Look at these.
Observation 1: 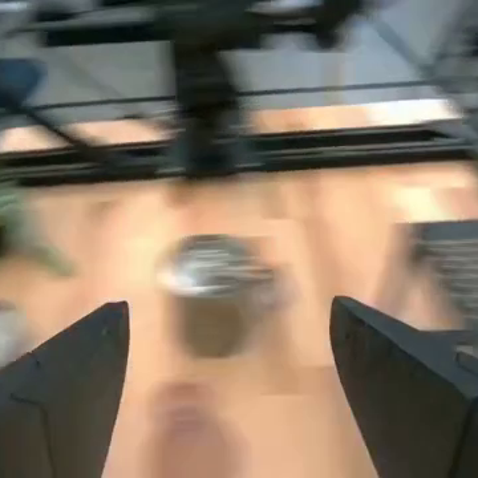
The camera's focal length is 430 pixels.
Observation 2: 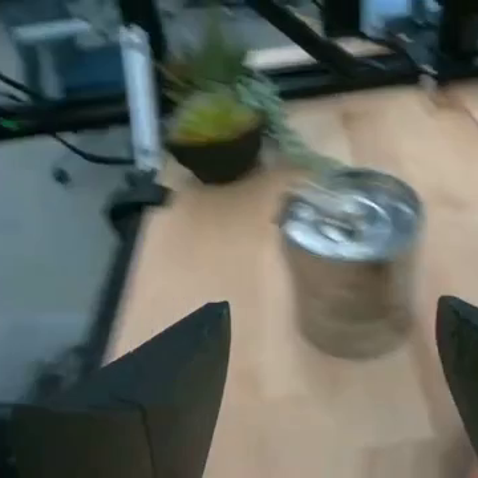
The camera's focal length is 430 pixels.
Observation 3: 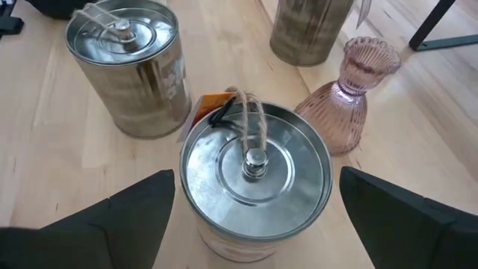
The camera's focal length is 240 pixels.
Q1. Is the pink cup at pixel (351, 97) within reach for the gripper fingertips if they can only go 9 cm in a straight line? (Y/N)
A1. N

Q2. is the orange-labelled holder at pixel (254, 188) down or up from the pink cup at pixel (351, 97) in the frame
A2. Down

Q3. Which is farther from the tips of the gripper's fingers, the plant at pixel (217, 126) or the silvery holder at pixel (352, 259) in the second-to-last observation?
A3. The plant

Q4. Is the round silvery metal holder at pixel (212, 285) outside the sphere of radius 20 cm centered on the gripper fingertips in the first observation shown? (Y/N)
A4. Y

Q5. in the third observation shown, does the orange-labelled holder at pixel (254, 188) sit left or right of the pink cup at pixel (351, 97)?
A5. Left

